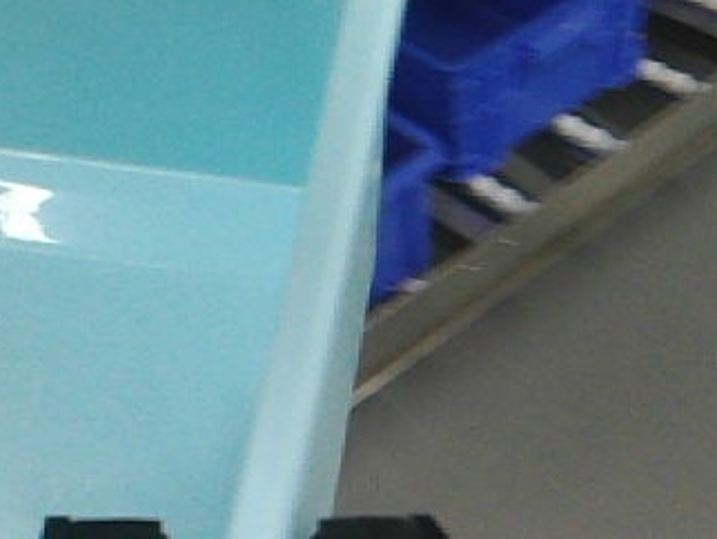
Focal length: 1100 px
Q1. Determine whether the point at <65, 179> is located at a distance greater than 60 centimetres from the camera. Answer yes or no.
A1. No.

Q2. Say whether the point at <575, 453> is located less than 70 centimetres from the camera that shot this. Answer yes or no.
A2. No.

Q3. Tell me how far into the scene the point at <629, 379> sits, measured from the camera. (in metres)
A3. ~1.178 metres.

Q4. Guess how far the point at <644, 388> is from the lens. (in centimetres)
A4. ~118.6 centimetres.

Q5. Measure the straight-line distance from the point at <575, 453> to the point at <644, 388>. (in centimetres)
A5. ~9.8 centimetres.

